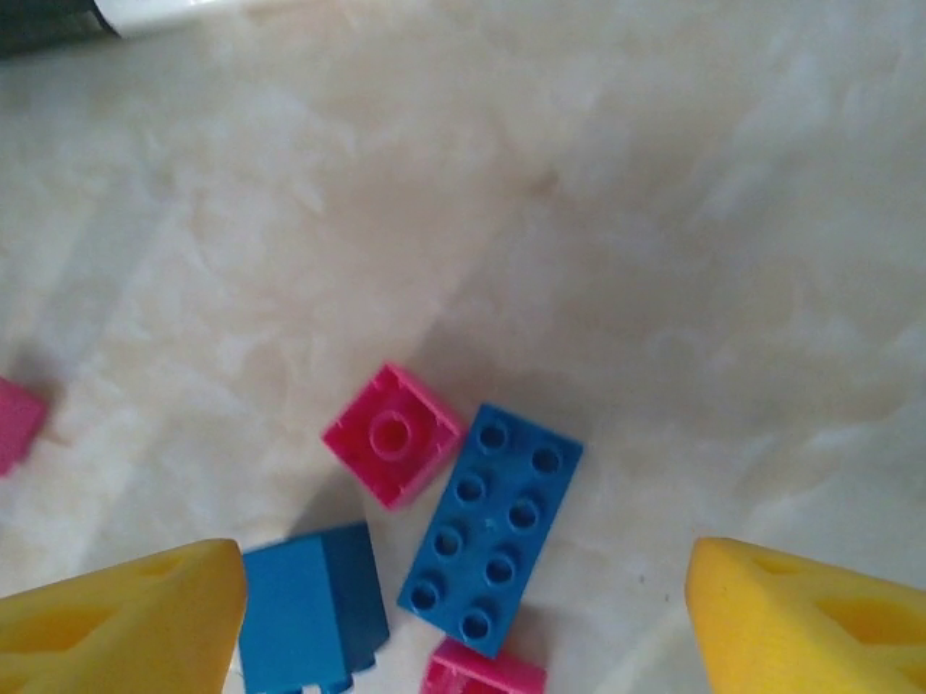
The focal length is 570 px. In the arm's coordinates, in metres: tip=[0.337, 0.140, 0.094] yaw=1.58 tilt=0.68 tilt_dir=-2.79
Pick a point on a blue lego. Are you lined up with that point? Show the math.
Blue lego: pixel (483, 541)
Spot straight below the gripper: (526, 525)
Offset right in the image ~ -0.013 m
Offset up in the image ~ -0.005 m
Image right, in the arm's axes = (cos(yaw), sin(yaw)) = (cos(1.58), sin(1.58)) = (-0.009, 1.000)
Image up, in the arm's axes = (-sin(yaw), cos(yaw)) = (-1.000, -0.009)
Move = offset right * image right + offset up * image up = -0.013 * (-0.009, 1.000) + (-0.005) * (-1.000, -0.009) = (0.005, -0.013) m
Target = tip + move = (0.337, 0.140) + (0.005, -0.013) = (0.342, 0.127) m
Length of the move = sqrt(0.005**2 + (-0.013)**2) = 0.014 m
Lined up (within 0.02 m)? 0.014 < 0.02, so yes
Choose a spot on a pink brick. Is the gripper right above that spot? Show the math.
Pink brick: pixel (397, 434)
Spot straight below the gripper: (526, 525)
Offset right in the image ~ -0.039 m
Offset up in the image ~ 0.025 m
Image right, in the arm's axes = (cos(yaw), sin(yaw)) = (cos(1.58), sin(1.58)) = (-0.009, 1.000)
Image up, in the arm's axes = (-sin(yaw), cos(yaw)) = (-1.000, -0.009)
Move = offset right * image right + offset up * image up = -0.039 * (-0.009, 1.000) + 0.025 * (-1.000, -0.009) = (-0.025, -0.039) m
Target = tip + move = (0.337, 0.140) + (-0.025, -0.039) = (0.312, 0.101) m
Length of the move = sqrt((-0.025)**2 + (-0.039)**2) = 0.046 m
Lined up (within 0.02 m)? 0.046 >= 0.02, so no
